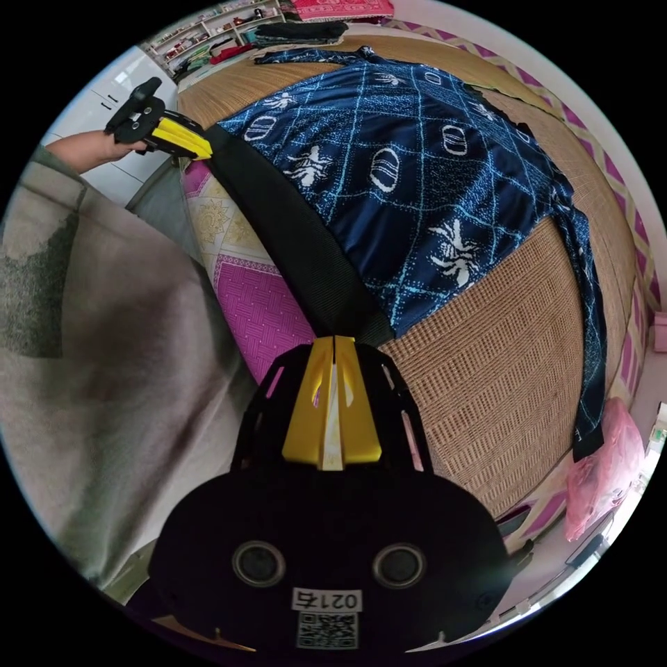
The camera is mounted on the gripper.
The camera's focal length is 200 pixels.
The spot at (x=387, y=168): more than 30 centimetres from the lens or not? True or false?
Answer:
false
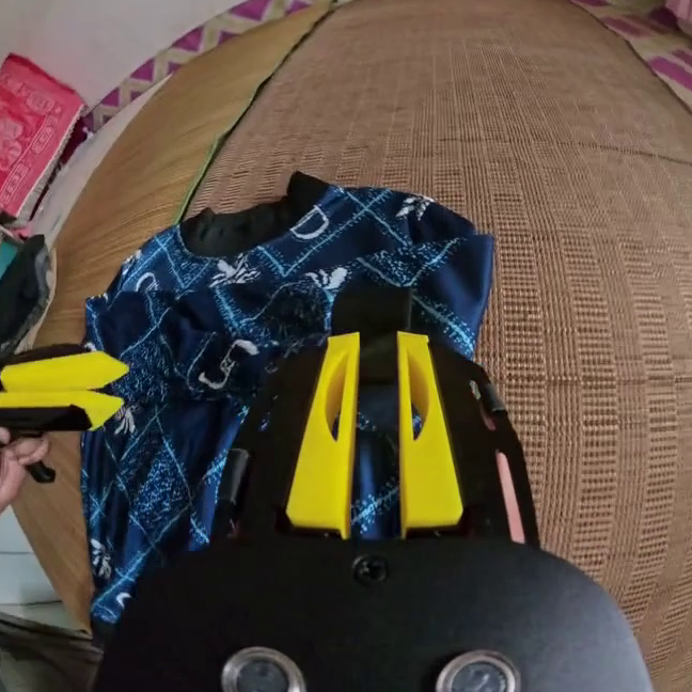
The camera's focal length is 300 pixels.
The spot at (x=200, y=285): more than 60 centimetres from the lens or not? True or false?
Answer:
false
